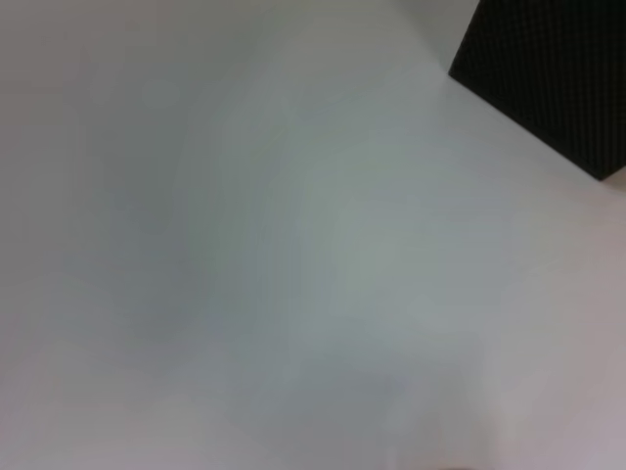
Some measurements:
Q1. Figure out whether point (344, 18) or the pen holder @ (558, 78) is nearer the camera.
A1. pen holder @ (558, 78)

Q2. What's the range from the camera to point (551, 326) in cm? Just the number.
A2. 21.0

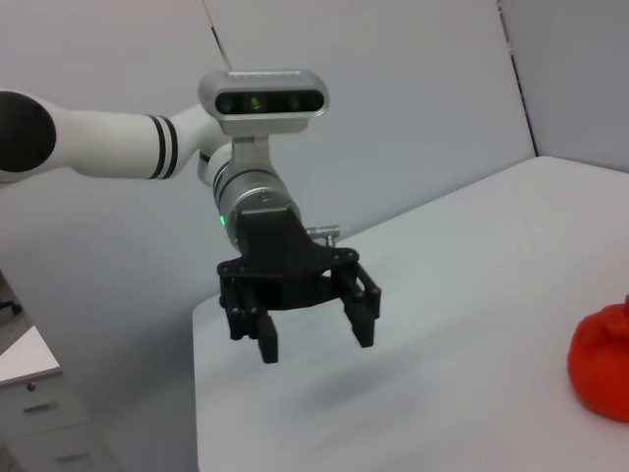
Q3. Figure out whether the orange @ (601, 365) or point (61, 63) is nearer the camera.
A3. orange @ (601, 365)

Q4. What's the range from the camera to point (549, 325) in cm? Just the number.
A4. 53.2

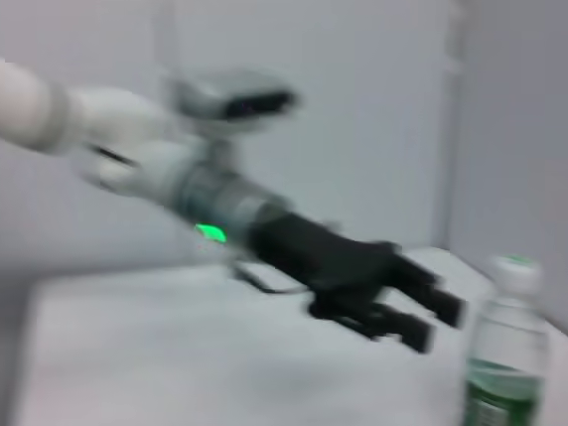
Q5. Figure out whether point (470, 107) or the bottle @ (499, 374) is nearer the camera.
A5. bottle @ (499, 374)

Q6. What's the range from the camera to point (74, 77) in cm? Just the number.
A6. 72.9

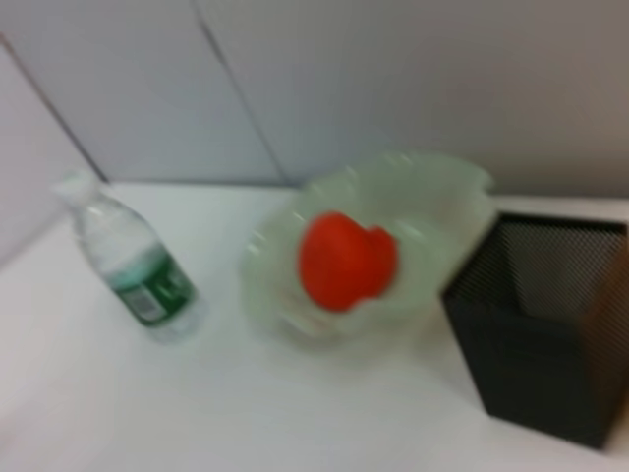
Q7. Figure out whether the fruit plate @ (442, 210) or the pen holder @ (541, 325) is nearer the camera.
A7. pen holder

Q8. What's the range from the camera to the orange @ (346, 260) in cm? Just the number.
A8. 46.2

